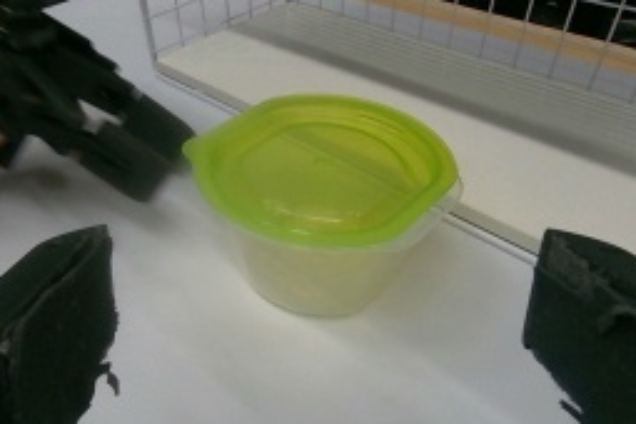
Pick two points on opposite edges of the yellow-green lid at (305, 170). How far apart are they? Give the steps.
Physical size ≈ 10.5 cm
Opposite edges: (195, 170), (455, 170)
Size in pixels = 455 − 195 = 260 px
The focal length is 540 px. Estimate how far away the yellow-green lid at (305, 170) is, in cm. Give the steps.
Distance = focal length × physical size ÷ size in pixels = 540 × 10.5 ÷ 260 = 21.8 cm
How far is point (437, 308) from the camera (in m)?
0.244
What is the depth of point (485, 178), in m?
0.292
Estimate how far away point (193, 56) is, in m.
0.418
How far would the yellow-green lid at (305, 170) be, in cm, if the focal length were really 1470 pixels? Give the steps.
Distance = focal length × physical size ÷ size in pixels = 1470 × 10.5 ÷ 260 = 59.4 cm
